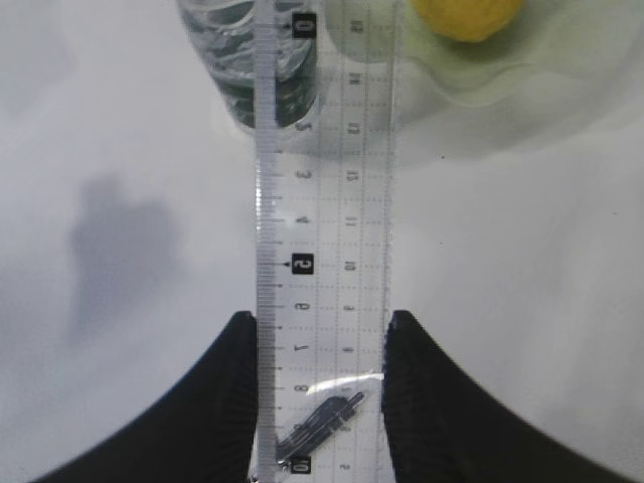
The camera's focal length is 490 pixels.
Judge whether the ruler at <322, 231> lies more than 300 mm away from the camera. Answer yes or no.
No

Could you estimate how much farther the spot at <463, 345> is from the camera than the spot at <446, 412>, in millimeters? Leave out the unit.
211

Would you say the spot at <451, 375> or the spot at <308, 207> is farther from the camera?
spot at <308, 207>

